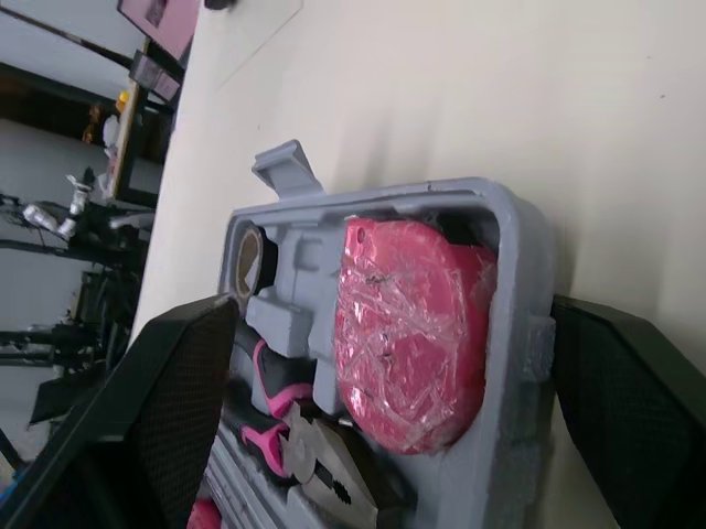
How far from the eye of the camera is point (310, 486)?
0.470 ft

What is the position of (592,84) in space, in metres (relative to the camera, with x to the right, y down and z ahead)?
(0.059, -0.045, 0.106)

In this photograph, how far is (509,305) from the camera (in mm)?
83

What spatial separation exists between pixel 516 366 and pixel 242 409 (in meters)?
0.15

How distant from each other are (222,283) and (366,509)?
15.9cm

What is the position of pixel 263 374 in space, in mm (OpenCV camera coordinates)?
(-39, 46, 183)

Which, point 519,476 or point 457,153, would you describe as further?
point 457,153

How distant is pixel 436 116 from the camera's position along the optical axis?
0.502 feet

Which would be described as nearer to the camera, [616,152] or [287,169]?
[616,152]

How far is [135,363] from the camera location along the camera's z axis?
6.4cm

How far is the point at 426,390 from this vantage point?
96mm

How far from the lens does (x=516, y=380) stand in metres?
0.08

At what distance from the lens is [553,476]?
9.2cm

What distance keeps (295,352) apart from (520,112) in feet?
0.37

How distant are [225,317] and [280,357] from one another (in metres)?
0.09

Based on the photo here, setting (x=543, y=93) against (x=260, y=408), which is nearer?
(x=543, y=93)

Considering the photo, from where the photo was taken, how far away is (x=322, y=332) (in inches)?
6.26

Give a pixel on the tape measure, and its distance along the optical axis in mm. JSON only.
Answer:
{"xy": [408, 330], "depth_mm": 103}
